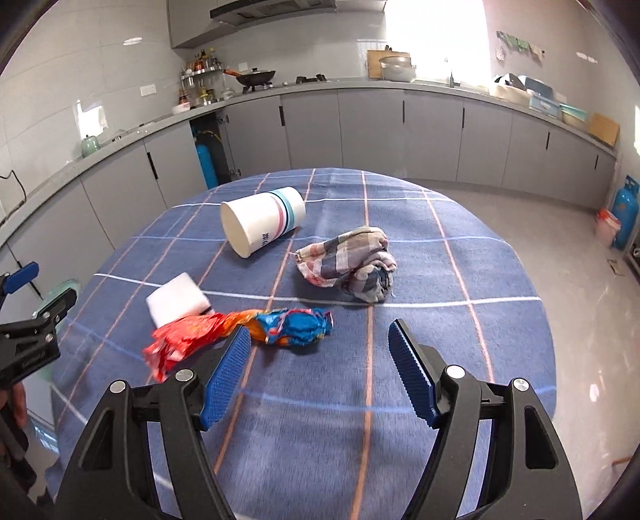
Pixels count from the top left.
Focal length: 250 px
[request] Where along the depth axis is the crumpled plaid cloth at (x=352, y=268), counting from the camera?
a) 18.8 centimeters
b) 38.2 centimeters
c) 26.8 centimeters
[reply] a
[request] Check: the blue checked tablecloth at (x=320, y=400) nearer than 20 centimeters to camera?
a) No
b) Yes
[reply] b
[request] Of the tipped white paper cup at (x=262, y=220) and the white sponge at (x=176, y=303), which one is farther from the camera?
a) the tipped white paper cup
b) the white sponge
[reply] a
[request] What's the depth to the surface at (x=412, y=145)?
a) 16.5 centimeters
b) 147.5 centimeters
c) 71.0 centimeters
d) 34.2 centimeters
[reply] b
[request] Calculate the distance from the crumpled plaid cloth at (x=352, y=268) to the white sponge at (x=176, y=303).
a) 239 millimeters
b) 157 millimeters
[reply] b
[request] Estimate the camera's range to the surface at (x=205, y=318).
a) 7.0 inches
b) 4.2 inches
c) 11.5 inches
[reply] a
